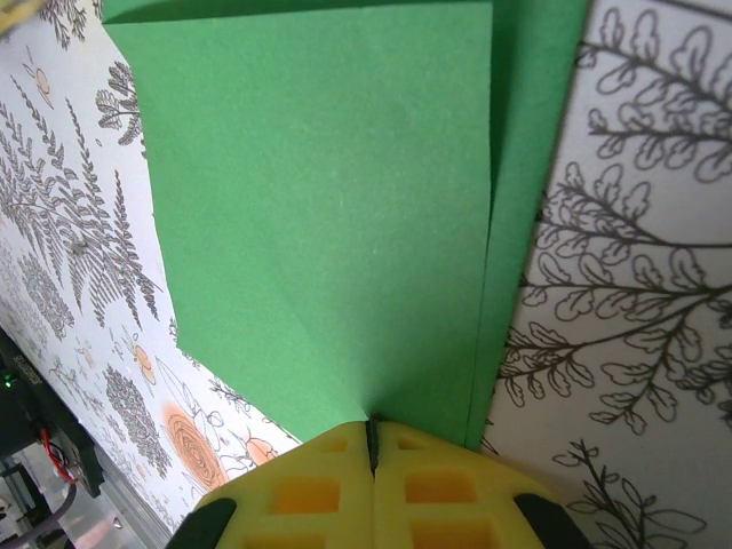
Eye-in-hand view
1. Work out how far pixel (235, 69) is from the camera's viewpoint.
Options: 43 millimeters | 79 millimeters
79 millimeters
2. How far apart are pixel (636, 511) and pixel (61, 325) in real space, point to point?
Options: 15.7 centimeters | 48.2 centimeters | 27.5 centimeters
27.5 centimeters
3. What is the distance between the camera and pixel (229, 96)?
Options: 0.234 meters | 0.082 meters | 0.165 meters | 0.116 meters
0.082 meters
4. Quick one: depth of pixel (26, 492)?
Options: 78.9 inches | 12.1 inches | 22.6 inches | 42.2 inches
42.2 inches
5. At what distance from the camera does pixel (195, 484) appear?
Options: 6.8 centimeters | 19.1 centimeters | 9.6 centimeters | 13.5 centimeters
19.1 centimeters
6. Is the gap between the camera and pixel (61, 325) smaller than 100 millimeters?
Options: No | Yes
No
